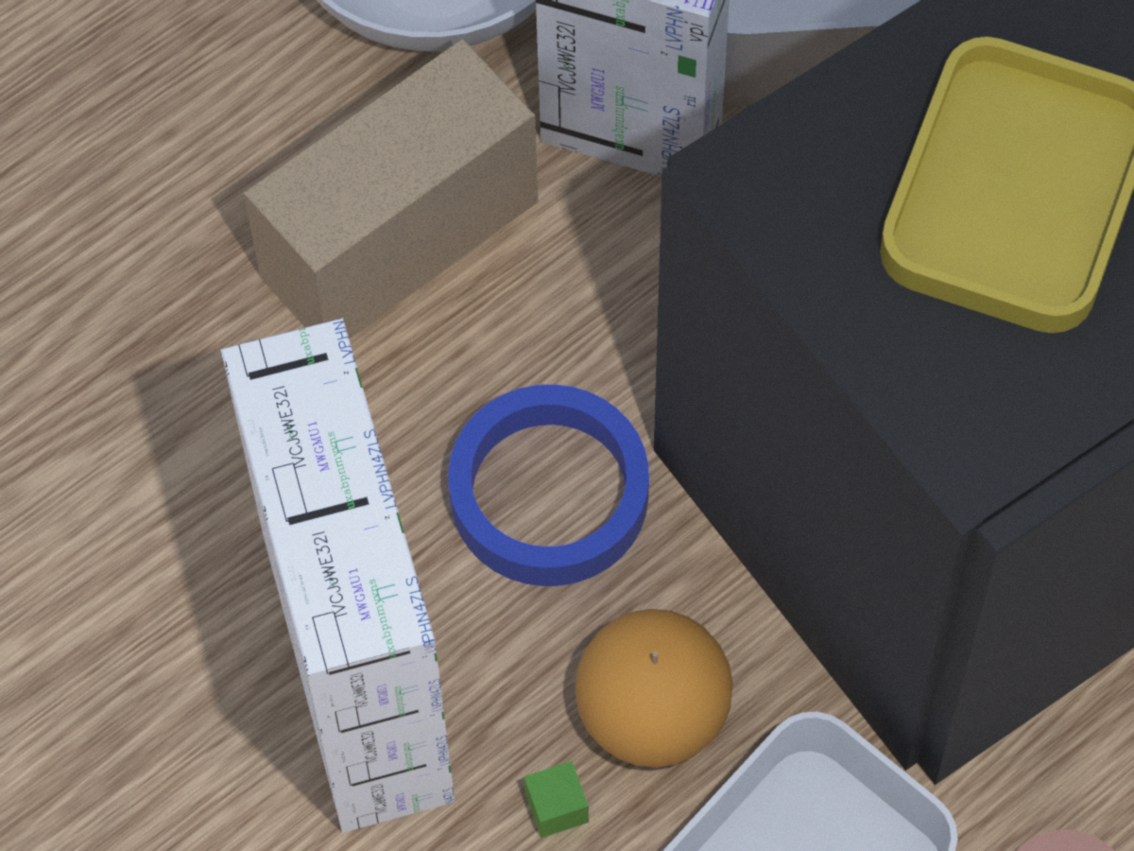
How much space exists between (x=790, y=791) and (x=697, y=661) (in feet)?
0.285

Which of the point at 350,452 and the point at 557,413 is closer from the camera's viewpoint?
the point at 350,452

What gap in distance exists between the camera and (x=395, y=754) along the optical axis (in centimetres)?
154.8

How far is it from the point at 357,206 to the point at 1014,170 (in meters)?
0.364

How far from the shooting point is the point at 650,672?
1.583m

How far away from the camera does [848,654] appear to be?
1.609 m

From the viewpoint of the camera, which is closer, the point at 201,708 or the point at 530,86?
the point at 201,708

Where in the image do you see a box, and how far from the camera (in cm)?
(342,573), 145.2 cm

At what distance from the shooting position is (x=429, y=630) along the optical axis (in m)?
1.440

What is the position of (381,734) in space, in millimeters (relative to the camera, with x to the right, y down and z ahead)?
(-82, 137, 1520)

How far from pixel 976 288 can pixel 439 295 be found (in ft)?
1.348

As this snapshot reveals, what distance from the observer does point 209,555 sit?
5.527 ft

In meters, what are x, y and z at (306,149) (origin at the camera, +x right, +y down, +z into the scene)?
(-0.127, -0.135, 1.677)

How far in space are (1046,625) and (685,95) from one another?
34.2cm

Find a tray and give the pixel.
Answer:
[1015, 185]

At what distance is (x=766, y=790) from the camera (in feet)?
5.339

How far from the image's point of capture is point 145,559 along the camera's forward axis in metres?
1.684

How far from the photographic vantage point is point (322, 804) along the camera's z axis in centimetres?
163.0
